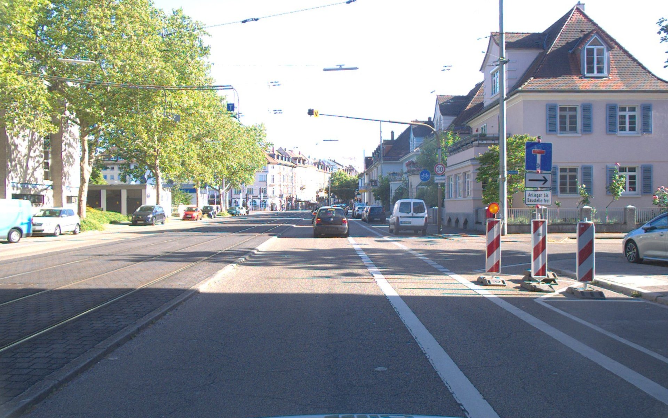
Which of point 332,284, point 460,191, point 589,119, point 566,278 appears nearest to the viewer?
point 332,284

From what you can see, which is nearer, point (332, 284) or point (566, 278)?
point (332, 284)

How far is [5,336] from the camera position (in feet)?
20.0

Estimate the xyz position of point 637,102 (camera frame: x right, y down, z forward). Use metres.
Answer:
(15.82, -5.21, 29.80)

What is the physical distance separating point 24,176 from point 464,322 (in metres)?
38.3

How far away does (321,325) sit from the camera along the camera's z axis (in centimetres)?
729

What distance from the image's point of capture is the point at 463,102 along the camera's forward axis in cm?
5315

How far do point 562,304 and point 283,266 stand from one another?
6871 mm

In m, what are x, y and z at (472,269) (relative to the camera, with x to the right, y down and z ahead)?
(3.22, 1.47, 13.58)

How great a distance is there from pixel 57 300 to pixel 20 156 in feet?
111

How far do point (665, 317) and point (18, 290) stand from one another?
10166 mm

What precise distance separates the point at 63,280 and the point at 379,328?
6848 millimetres

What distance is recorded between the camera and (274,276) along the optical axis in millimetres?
11957

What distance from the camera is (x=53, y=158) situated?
1662 inches

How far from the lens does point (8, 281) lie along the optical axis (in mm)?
10334

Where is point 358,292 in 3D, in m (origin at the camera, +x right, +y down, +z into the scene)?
(0.34, 1.46, 9.94)

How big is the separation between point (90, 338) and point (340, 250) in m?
12.8

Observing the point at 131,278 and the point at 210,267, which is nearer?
the point at 131,278

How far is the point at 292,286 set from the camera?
1063 cm

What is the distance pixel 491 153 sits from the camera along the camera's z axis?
91.4 feet

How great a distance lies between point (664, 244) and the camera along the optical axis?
14181 millimetres

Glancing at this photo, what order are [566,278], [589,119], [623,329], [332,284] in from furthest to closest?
[589,119] > [566,278] > [332,284] > [623,329]

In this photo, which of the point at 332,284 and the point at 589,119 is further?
the point at 589,119
